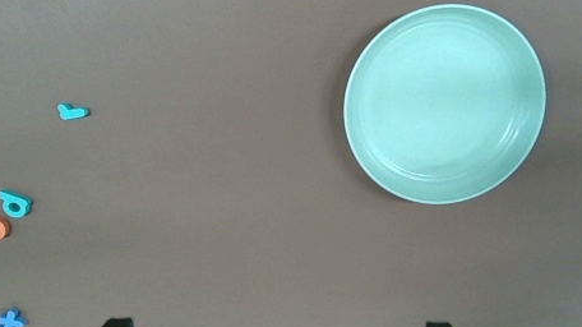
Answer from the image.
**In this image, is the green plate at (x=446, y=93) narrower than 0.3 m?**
Yep

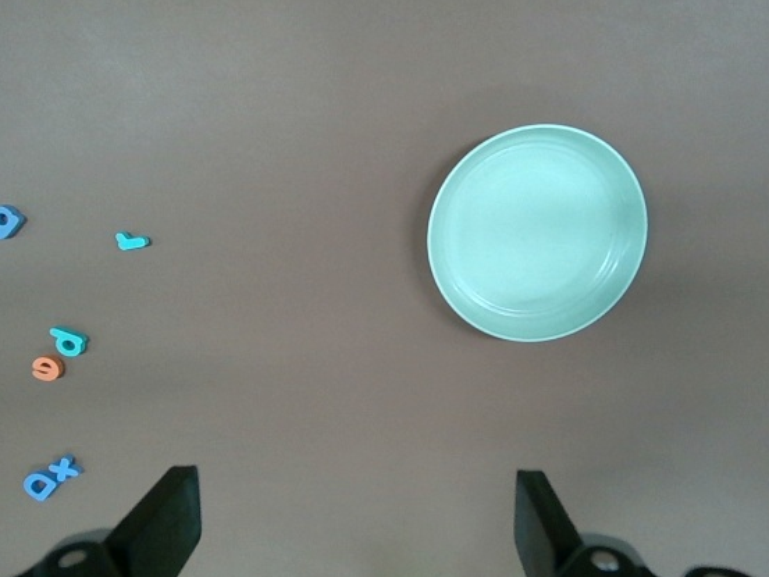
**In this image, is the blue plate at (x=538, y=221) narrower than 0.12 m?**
Nope

